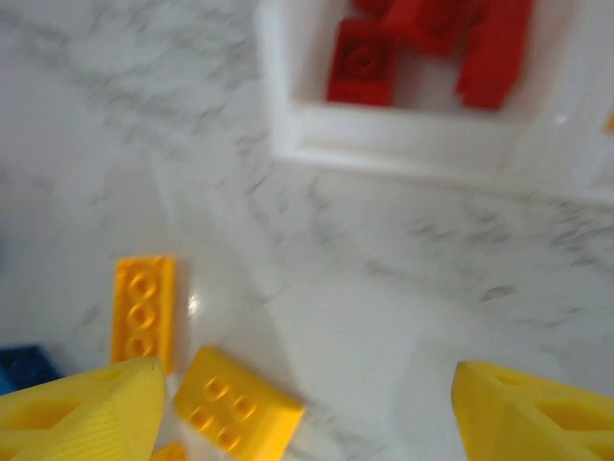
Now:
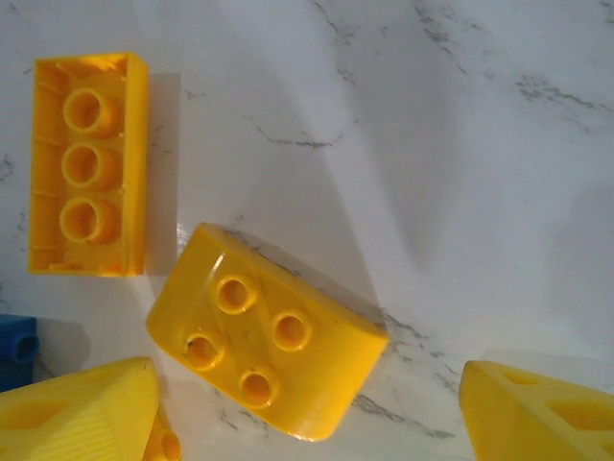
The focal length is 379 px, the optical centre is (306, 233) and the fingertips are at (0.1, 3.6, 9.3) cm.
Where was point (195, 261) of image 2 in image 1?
[197, 368]
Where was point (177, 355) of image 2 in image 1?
[188, 422]
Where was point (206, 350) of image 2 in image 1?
[202, 419]
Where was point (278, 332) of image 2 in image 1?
[237, 409]
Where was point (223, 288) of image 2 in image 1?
[210, 384]
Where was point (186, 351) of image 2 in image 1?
[192, 419]
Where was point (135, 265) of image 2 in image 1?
[166, 369]
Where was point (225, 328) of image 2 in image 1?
[212, 407]
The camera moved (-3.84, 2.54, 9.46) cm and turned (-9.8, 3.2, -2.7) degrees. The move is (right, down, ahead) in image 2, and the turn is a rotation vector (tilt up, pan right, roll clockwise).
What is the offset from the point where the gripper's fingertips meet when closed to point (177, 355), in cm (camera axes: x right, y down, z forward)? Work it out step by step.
Match in image 1: (188, 422)
Lens distortion: small, but there's too little parallax to triangulate reliably
Depth ≈ 9.4 cm
Right of the camera = (x - centre x) × depth / focal length = (177 - 306) × 9.4 / 379 = -3.2 cm
Down from the camera = (y - centre y) × depth / focal length = (355 - 233) × 9.4 / 379 = 3.0 cm
Offset = (right, down, depth) - fingertips = (-3.2, 3.0, 9.4) - (0.1, 3.6, 9.3) = (-3.3, -0.6, 0.1) cm
If I closed now, would that point be between the fingertips? maybe
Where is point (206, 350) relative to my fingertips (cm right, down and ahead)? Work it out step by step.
Match in image 1: (202, 419)
Lens distortion: small, but there's too little parallax to triangulate reliably
Depth ≈ 9.2 cm
Right of the camera = (x - centre x) × depth / focal length = (206 - 306) × 9.2 / 379 = -2.4 cm
Down from the camera = (y - centre y) × depth / focal length = (350 - 233) × 9.2 / 379 = 2.8 cm
Offset = (right, down, depth) - fingertips = (-2.4, 2.8, 9.2) - (0.1, 3.6, 9.3) = (-2.5, -0.8, -0.1) cm
If I closed now, would that point be between the fingertips? maybe
